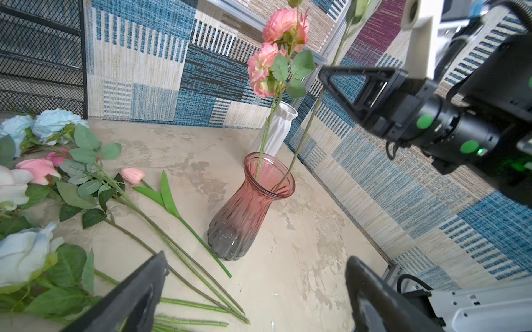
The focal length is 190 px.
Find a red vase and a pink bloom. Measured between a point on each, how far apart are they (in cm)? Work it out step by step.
Red vase: at (237, 222), depth ≈ 35.1 cm
Pink bloom: at (132, 174), depth ≈ 40.7 cm
Offset in the image plane ≈ 24.9 cm
Depth offset = 40.7 − 35.1 = 5.6 cm
Total distance = √(offset in the image plane² + depth offset²) = √(24.9² + 5.6²) = 25.5 cm
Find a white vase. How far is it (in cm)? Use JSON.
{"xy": [285, 114], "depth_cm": 52.5}
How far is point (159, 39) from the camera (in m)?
0.49
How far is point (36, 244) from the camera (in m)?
0.22
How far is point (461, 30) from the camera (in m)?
0.20
